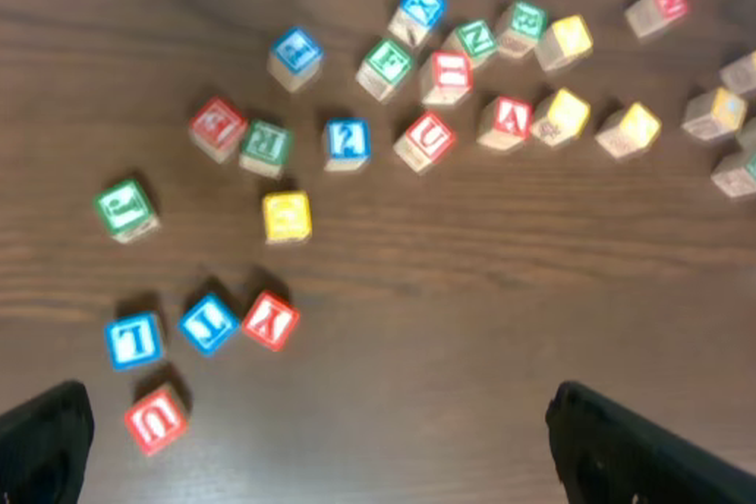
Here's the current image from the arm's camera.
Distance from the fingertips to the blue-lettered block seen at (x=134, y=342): 0.244 m.
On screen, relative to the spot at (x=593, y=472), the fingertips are higher.
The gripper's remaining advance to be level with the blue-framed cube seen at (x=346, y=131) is 0.283 m.
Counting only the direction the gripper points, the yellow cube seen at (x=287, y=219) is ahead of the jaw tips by 0.238 m.
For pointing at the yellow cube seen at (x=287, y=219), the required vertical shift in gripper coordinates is down.
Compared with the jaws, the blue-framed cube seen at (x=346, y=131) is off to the right.
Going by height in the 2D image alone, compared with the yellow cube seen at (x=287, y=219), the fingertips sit lower.
